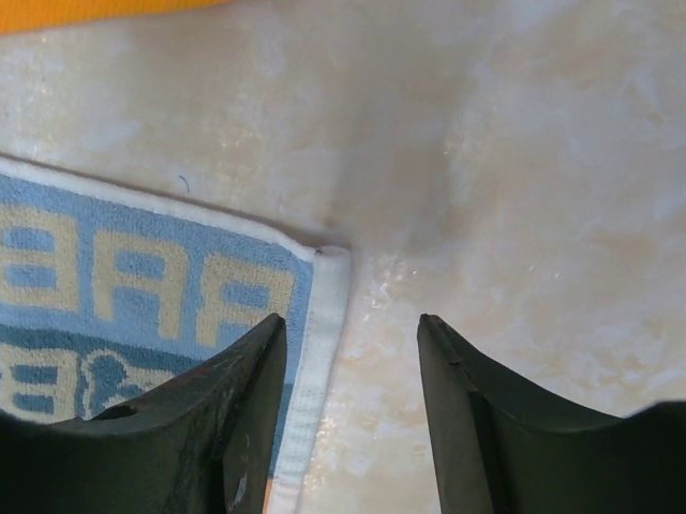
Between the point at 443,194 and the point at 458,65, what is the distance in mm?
43

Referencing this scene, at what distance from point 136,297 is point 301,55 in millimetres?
113

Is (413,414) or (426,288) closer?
(426,288)

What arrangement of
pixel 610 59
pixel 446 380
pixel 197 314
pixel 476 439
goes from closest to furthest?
1. pixel 476 439
2. pixel 446 380
3. pixel 610 59
4. pixel 197 314

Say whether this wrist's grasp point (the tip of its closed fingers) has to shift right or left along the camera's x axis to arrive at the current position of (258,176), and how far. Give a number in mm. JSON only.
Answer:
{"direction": "left", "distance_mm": 33}

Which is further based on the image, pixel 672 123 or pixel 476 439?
pixel 672 123

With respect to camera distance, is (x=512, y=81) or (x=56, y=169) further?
(x=56, y=169)

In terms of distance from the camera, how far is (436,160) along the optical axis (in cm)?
15.9

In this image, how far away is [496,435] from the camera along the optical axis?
6.8 centimetres

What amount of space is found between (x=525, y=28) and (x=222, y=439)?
0.464 feet

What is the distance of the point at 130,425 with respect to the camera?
0.216 feet

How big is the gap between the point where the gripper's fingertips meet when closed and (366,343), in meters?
0.046

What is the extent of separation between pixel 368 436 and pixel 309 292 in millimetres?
80

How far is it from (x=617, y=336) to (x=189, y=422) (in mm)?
179

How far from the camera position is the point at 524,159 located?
0.515 ft

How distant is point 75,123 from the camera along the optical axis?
16.0cm

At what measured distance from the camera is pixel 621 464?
4.1 centimetres

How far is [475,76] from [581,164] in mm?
49

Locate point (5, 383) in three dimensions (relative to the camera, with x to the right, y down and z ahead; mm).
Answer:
(-148, 56, 210)

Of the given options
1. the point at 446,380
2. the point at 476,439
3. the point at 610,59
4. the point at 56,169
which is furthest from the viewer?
the point at 56,169

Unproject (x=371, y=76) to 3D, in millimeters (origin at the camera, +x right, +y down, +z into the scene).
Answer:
(9, -58, 149)

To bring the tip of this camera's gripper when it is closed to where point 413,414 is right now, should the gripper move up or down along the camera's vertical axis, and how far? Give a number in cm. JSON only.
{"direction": "down", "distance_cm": 5.0}

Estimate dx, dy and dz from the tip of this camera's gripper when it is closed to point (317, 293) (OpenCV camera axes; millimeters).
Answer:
(-14, -7, 34)

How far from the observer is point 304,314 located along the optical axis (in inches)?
7.37

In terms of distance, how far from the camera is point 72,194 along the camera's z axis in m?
0.171

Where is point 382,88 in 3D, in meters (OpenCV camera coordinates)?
(0.013, -0.055, 0.150)

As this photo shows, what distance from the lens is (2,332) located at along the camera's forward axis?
0.648 ft
